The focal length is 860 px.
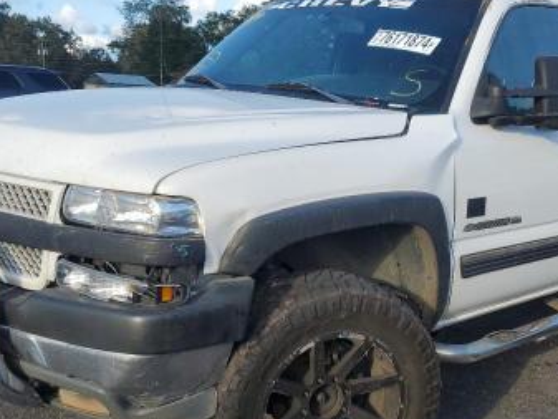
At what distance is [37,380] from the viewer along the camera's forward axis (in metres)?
2.77

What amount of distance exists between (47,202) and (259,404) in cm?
92

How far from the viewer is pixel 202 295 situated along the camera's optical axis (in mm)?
2565

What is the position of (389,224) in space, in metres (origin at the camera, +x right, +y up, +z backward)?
(0.41, -0.06, -3.15)

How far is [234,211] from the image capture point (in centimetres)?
266

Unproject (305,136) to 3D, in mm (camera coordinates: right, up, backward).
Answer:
(92, 248, -2938)

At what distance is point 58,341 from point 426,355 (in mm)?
1311

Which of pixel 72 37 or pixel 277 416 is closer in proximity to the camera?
pixel 277 416

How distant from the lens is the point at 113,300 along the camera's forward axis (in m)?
2.62

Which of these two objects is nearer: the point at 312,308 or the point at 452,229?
the point at 312,308

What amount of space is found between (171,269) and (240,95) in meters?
1.32

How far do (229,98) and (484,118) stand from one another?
1.04m

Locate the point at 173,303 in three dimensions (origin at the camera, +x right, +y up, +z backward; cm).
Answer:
(-31, -28, -255)

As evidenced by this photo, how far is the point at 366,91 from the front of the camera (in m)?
3.59

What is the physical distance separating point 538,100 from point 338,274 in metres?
1.15

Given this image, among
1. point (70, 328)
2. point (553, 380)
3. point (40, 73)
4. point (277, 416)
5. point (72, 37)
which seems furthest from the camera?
point (72, 37)

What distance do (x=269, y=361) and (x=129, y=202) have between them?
2.17 feet

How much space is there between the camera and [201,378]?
2618 millimetres

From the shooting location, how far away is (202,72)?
14.2ft

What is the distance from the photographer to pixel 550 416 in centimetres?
395

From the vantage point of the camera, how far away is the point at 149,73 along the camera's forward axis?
2638 centimetres

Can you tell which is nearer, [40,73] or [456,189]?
[456,189]

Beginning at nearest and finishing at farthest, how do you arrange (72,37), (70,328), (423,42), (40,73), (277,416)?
(70,328), (277,416), (423,42), (40,73), (72,37)
